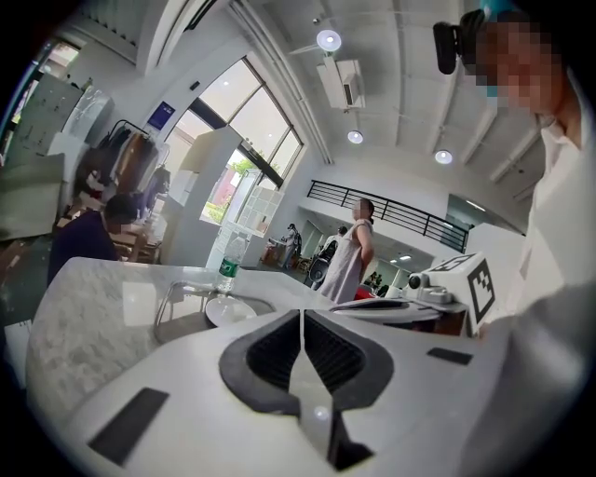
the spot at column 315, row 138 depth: 15.0ft
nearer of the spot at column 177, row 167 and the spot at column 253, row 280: the spot at column 253, row 280
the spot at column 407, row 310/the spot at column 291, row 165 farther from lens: the spot at column 291, row 165
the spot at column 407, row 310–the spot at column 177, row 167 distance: 11.9ft
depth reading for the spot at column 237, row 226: 10.1ft
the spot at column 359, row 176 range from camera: 16.2ft
